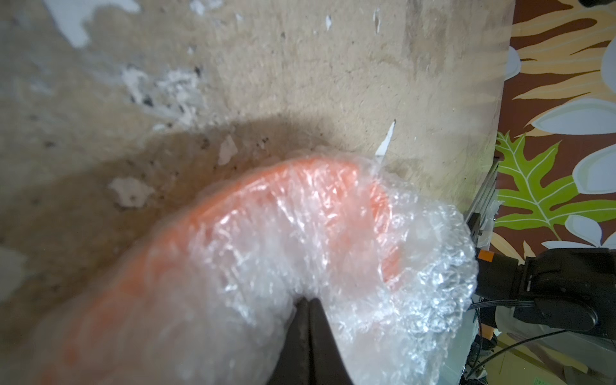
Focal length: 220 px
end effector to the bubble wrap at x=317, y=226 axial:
0.011 metres
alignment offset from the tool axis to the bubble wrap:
0.005 metres to the right, then 0.035 metres up
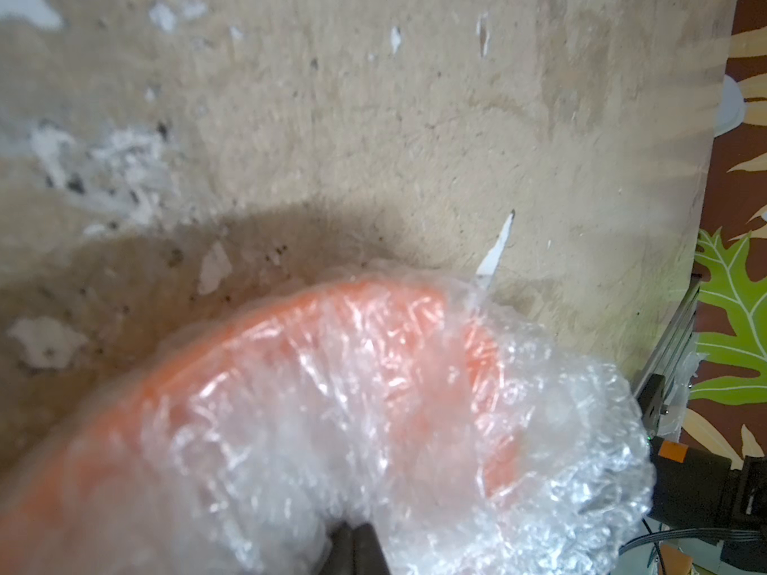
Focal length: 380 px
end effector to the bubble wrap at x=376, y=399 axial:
0.015 metres
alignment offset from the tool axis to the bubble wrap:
0.007 metres to the right, then 0.031 metres up
